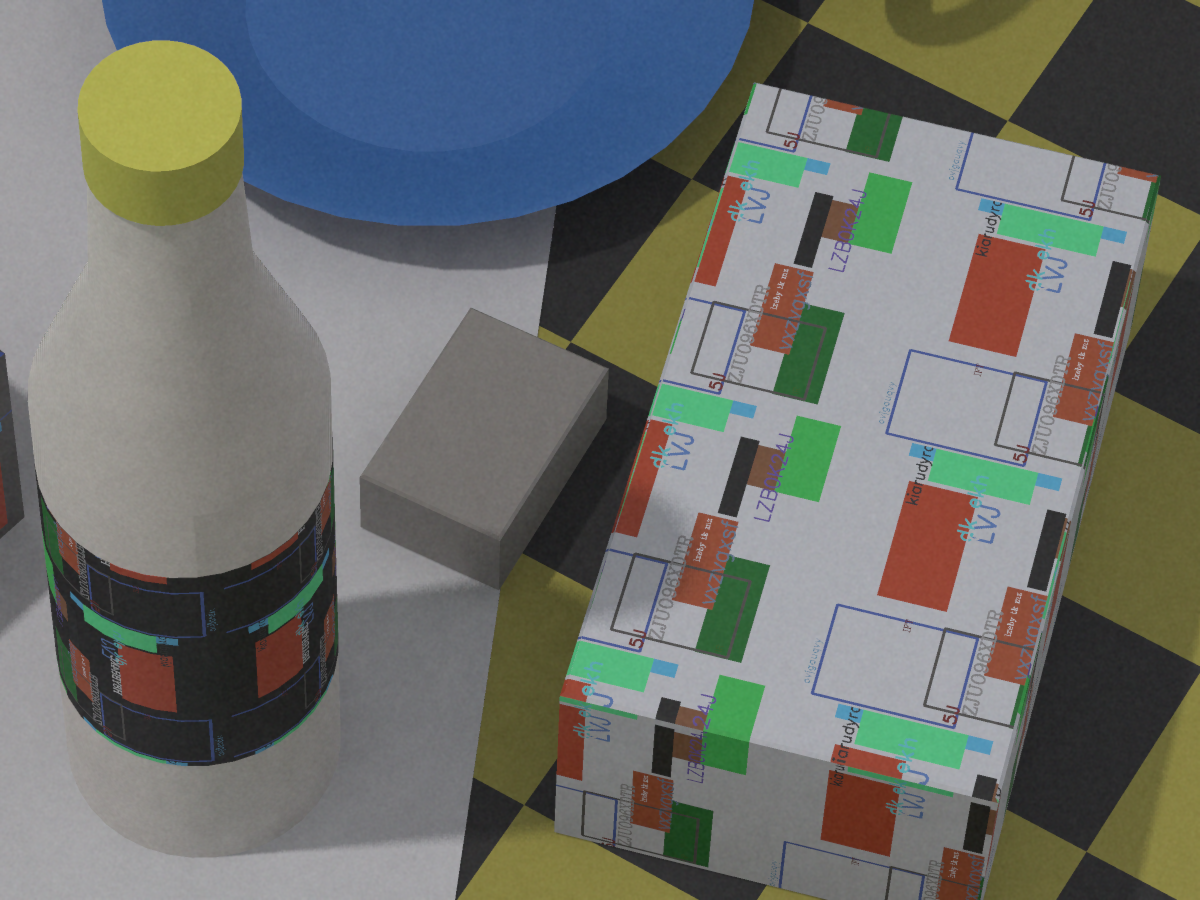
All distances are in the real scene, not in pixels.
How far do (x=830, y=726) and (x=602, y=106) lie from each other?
0.209m

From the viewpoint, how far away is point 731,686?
110.7cm

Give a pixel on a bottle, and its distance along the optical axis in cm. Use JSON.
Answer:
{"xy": [185, 482], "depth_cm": 102.9}

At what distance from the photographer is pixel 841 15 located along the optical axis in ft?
4.202

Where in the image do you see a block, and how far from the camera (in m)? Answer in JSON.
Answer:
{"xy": [483, 448], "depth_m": 1.183}

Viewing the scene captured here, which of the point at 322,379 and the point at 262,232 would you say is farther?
the point at 262,232

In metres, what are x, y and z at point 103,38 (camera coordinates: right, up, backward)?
(-0.119, 0.098, -1.270)

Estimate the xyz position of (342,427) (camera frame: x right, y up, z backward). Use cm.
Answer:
(-5.9, 0.5, -121.1)

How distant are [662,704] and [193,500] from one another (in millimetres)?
125

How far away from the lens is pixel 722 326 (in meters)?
1.157

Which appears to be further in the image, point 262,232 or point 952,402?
point 262,232

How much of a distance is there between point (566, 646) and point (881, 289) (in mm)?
106

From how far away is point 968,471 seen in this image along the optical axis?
1.138 meters

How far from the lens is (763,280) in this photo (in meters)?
1.164

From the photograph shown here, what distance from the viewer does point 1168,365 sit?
1227 mm

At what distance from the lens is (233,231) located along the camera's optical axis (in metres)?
0.993

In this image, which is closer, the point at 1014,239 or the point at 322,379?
the point at 322,379

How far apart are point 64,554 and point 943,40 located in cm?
30.8

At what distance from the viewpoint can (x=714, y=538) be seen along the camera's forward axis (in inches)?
44.38
